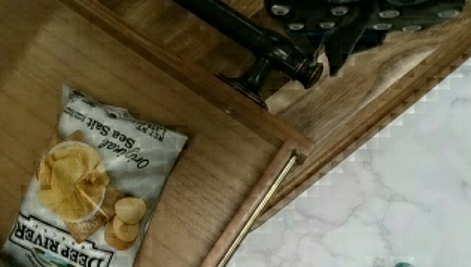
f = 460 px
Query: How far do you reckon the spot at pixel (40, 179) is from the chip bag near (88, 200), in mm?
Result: ~52 millimetres
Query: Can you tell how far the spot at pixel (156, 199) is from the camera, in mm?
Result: ~417 millimetres
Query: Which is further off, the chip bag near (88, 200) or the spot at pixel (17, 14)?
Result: the spot at pixel (17, 14)
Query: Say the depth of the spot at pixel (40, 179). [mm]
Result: ~401 millimetres
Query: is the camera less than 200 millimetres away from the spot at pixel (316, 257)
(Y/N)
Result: N
